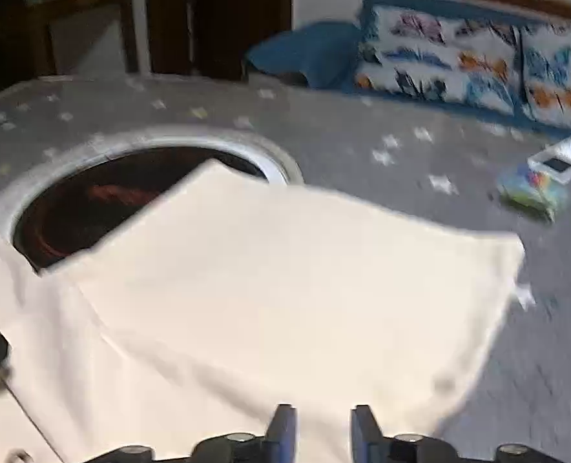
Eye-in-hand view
> Point [242, 4] — depth?
2516 millimetres.
> Estimate how far from the lens point [480, 5] is.
1784 millimetres.
> So how far is point [447, 276] from point [242, 4]?
2606 millimetres.
> What distance separates point [447, 276] from the camera?
306 millimetres.
> How much extra distance from the camera does point [42, 96] have compared with point [65, 205]?
325 millimetres.
> Can you tell how far point [544, 36] is from the camera?
1621 millimetres.
> I'd like to know the distance between point [480, 5] and point [544, 36].
314 millimetres.
> Compute the depth of point [565, 337] in camera coordinates.
265 millimetres.
